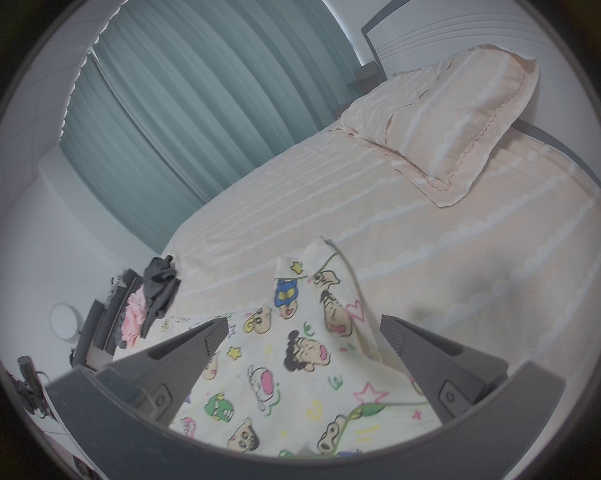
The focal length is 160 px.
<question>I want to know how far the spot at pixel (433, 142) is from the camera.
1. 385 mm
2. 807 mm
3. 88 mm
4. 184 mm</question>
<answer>4. 184 mm</answer>
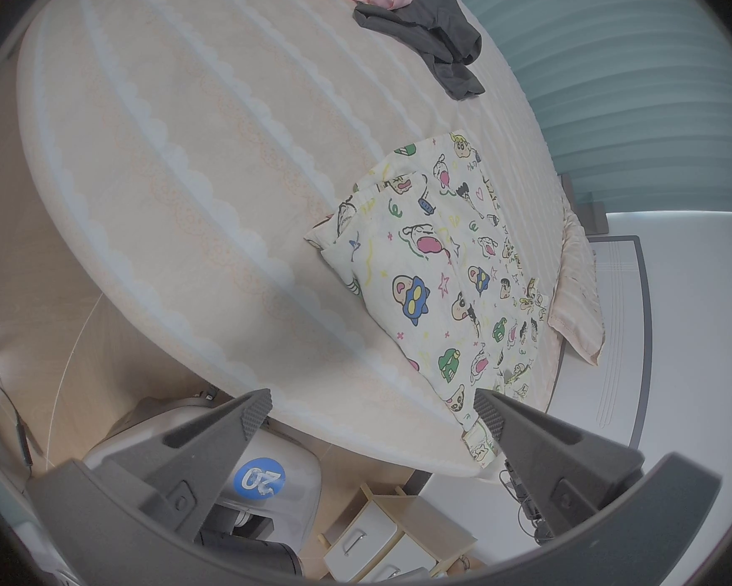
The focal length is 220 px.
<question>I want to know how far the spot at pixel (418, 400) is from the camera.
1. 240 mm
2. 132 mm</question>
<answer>1. 240 mm</answer>
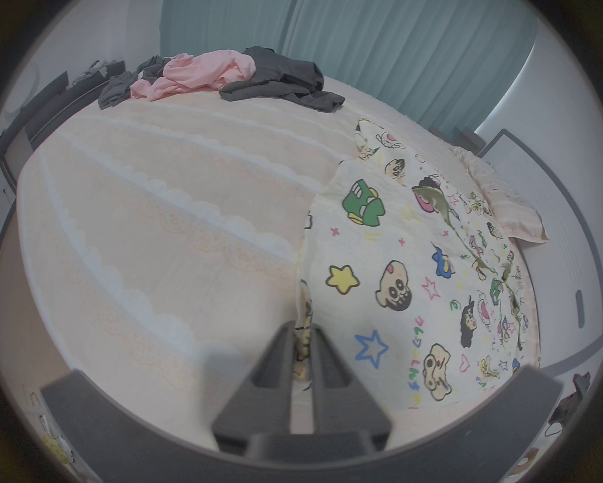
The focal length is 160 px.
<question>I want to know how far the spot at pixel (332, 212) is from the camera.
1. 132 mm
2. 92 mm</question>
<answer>1. 132 mm</answer>
